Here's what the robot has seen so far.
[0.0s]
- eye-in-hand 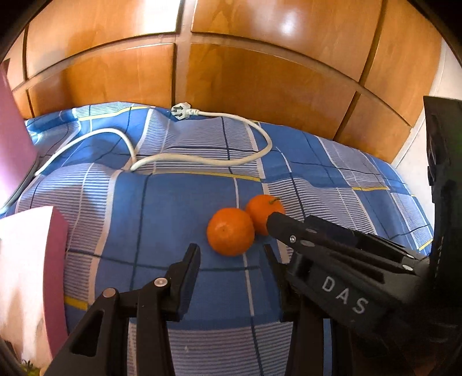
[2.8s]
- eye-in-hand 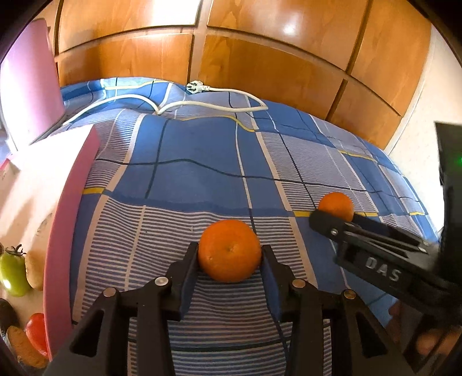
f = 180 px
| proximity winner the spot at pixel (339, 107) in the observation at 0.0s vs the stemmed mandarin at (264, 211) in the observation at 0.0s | The stemmed mandarin at (264, 211) in the observation at 0.0s. |
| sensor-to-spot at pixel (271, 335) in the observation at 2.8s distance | 8.5 cm. |
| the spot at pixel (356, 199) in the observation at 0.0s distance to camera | 23.0 cm. |
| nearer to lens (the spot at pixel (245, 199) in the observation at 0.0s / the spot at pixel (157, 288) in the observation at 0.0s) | The spot at pixel (157, 288) in the observation at 0.0s. |
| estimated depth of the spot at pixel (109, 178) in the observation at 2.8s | 14.0 cm. |
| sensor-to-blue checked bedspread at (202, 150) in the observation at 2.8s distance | 19.1 cm. |
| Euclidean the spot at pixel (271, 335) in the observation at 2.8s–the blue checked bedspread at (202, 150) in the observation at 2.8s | 18.4 cm. |
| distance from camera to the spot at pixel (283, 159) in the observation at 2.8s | 21.9 cm. |
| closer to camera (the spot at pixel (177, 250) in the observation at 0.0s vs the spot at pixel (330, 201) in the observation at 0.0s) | The spot at pixel (177, 250) in the observation at 0.0s. |
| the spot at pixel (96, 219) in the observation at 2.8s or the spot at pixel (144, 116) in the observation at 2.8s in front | The spot at pixel (96, 219) in the observation at 2.8s. |
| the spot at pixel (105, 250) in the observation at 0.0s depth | 12.4 cm. |
